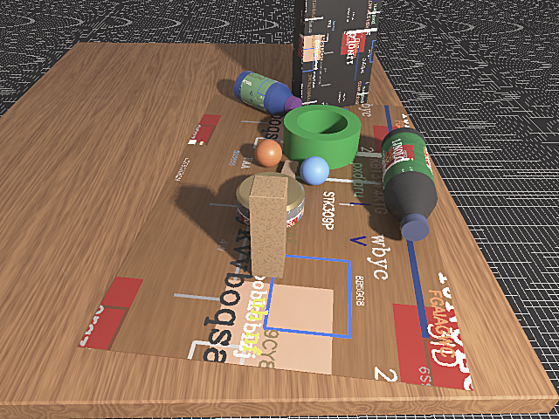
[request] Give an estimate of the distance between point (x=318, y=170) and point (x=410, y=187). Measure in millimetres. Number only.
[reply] 126
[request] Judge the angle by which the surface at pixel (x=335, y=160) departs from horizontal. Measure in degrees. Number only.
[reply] 90
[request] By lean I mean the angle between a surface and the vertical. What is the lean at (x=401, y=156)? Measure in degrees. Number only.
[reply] 65
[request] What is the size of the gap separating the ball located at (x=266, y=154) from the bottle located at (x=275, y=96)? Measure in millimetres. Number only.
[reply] 111
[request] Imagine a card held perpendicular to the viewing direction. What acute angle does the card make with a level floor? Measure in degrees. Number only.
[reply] 51
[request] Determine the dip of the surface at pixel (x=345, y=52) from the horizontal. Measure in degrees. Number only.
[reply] 90
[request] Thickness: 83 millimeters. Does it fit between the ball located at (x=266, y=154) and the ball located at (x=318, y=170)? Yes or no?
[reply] no
